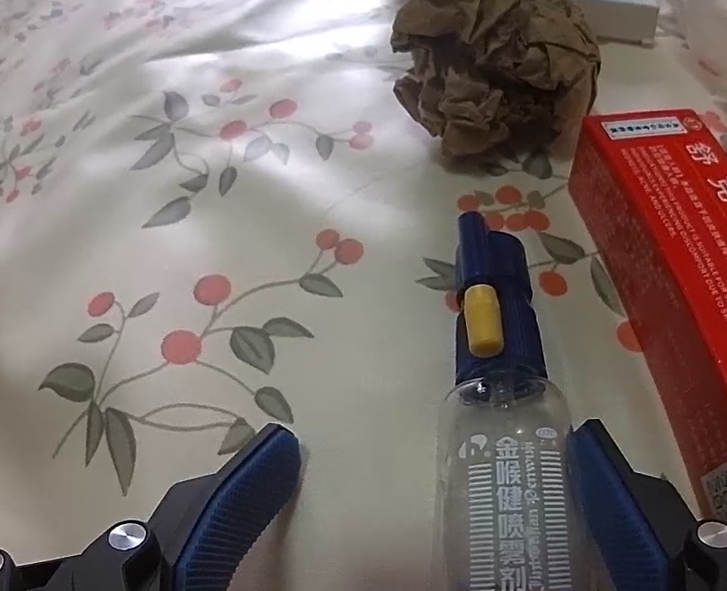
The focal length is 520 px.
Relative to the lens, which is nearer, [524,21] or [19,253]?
[524,21]

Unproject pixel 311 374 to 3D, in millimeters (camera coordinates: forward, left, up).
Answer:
(133, 14, -20)

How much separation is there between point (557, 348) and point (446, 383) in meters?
0.031

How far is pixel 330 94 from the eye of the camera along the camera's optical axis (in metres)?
0.200

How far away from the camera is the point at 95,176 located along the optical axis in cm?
19.2

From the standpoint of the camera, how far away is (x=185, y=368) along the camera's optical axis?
0.138 metres

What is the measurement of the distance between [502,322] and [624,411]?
0.133 ft

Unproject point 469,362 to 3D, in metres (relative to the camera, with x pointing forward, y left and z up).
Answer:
(0.114, -0.024, -0.015)

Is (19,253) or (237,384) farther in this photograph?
(19,253)

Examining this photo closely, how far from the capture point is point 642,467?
107 millimetres

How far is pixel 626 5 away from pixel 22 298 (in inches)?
10.98

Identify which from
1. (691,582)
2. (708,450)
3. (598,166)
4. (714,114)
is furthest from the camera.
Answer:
(714,114)

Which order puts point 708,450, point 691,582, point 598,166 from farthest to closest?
point 598,166
point 708,450
point 691,582

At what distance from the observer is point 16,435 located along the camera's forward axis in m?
0.131

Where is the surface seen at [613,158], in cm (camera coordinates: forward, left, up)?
(12.3, -6.5, 3.7)

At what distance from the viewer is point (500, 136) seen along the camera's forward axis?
0.523 ft

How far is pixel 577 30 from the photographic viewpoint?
138 millimetres

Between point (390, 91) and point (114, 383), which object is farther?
point (390, 91)

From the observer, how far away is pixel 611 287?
0.136m

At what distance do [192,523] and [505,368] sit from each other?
7.1 cm

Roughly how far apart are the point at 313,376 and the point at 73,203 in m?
0.131

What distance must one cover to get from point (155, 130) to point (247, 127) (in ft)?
0.149

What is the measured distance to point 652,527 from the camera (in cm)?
7.0
